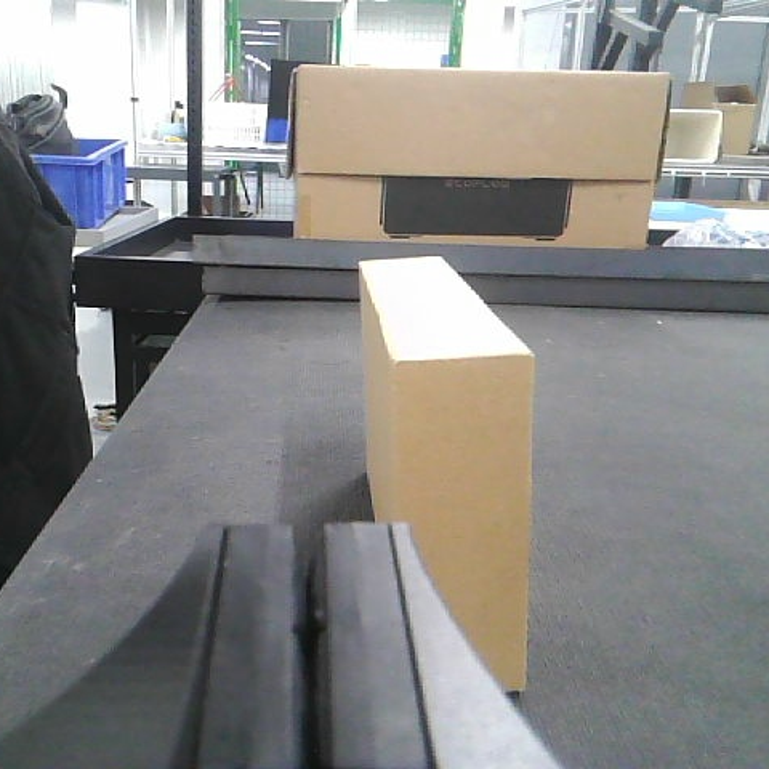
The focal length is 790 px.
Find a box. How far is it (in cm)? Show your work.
Location: (430, 156)
Edges: (290, 152), (658, 160)
Apparent size = √((658 − 290)² + (160 − 152)²) = 368 px
True size ≈ 46.9 cm
Distance = focal length × true size / apparent size = 790 × 46.9 / 368 = 100.7 cm
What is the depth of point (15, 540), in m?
0.922
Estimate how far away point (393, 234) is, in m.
1.049
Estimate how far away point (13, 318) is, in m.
0.927
